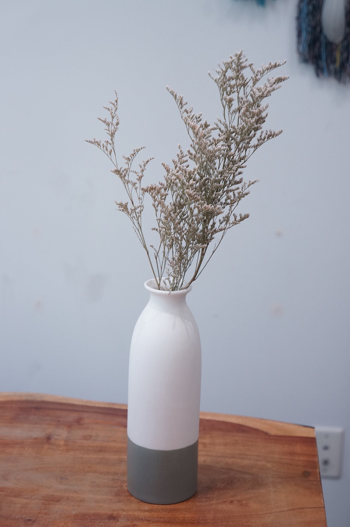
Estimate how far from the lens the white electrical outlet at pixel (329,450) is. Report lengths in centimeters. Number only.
160.4

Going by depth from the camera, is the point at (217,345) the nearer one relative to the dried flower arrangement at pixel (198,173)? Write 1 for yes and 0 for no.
0

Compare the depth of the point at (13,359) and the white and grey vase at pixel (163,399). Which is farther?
point at (13,359)

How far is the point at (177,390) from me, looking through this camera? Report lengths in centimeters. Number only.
99.2

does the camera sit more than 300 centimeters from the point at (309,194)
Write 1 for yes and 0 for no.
0

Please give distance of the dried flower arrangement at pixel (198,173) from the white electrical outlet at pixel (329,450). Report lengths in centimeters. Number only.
87.4

